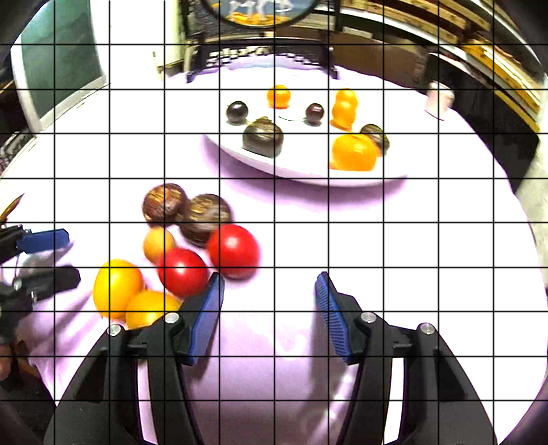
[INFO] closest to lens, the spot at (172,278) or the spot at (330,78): The spot at (172,278)
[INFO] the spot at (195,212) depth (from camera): 0.131 metres
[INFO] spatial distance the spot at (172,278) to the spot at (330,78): 0.550 metres
